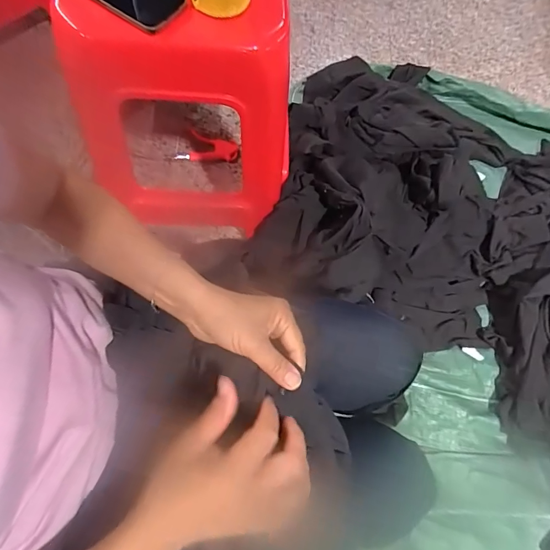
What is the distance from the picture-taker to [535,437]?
0.82 meters

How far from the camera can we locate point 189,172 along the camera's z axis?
0.96 metres

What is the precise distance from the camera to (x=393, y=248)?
83.8cm

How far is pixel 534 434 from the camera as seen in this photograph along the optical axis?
82.3cm

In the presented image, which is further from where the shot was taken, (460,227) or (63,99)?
(63,99)

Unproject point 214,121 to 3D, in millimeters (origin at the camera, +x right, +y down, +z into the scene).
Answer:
(-156, -397, 996)

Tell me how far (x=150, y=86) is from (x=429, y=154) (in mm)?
646

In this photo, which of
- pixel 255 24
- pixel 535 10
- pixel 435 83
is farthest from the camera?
pixel 535 10

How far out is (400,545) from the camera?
76.7cm

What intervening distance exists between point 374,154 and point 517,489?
801mm

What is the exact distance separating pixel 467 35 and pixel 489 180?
51.8 cm

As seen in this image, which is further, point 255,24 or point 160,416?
point 255,24

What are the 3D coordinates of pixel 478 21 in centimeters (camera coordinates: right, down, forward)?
(65.1, -81.2, 123.4)

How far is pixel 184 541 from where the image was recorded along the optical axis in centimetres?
28.7

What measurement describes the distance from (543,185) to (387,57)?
0.57m

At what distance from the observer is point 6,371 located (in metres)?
0.27

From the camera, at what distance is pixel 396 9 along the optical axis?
3.878ft

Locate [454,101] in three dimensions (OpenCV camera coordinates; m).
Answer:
(0.514, -0.495, 1.104)

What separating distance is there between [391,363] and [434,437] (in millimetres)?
481

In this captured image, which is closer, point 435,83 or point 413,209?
point 413,209

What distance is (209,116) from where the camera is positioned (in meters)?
0.99

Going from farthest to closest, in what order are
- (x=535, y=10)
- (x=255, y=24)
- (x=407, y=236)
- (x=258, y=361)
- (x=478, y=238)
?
1. (x=535, y=10)
2. (x=478, y=238)
3. (x=407, y=236)
4. (x=255, y=24)
5. (x=258, y=361)

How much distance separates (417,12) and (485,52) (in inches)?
9.59
